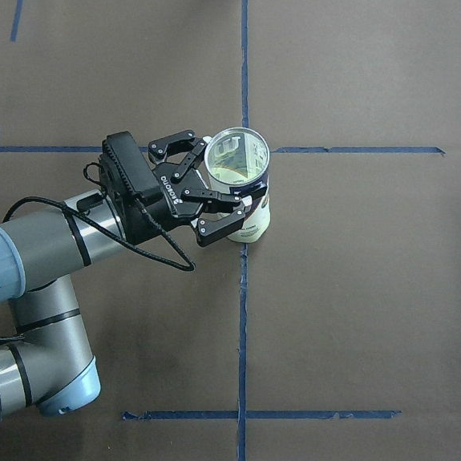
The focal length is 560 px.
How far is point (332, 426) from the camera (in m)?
0.754
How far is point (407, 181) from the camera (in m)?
0.884
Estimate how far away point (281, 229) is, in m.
0.853
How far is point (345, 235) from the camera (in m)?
0.849
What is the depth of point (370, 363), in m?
0.785
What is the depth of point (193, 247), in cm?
84.5
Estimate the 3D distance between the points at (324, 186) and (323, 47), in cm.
26.3
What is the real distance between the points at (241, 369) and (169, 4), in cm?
64.3
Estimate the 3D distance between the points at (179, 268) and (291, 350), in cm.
20.0
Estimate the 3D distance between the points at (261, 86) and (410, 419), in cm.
56.1
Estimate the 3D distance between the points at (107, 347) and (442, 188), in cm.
55.7
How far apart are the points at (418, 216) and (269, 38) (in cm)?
40.1
